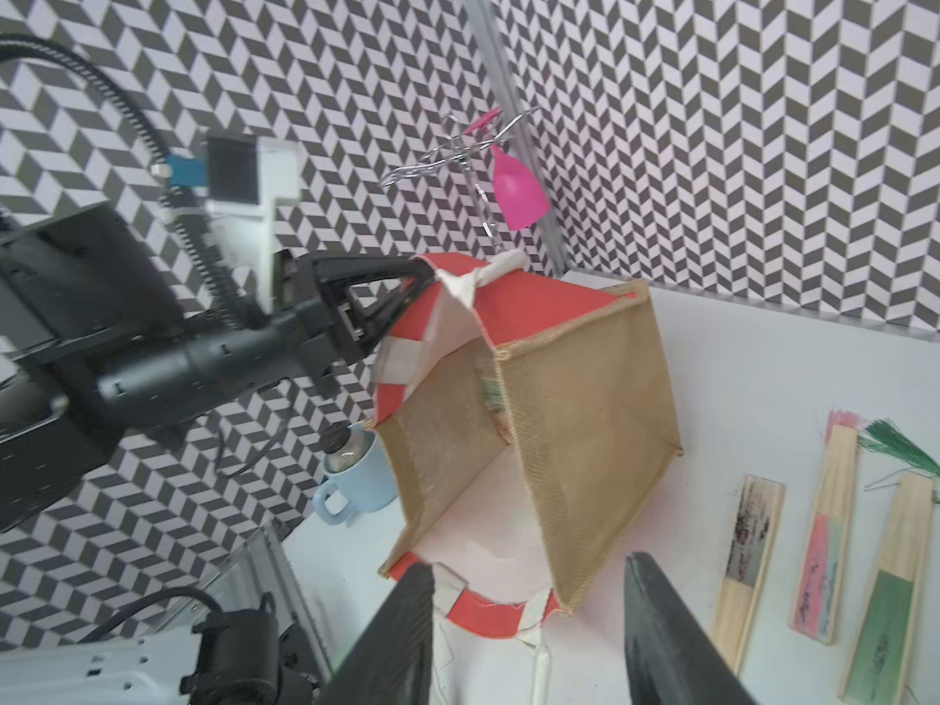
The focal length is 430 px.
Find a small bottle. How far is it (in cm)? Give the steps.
Location: (344, 445)
Opposite edges: (333, 424), (352, 466)
Size in the image = √((352 - 333)² + (466 - 424)²) = 46 px
Actual size ≈ 6.1 cm
Depth = focal length · actual size / size in the image = 430 · 6.1 / 46 = 57.0 cm
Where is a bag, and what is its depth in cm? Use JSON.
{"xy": [570, 342], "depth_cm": 30.7}
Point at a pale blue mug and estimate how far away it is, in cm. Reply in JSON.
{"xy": [365, 483], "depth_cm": 59.2}
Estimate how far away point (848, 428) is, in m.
0.455
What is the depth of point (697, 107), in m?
0.523
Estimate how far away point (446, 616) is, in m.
0.449
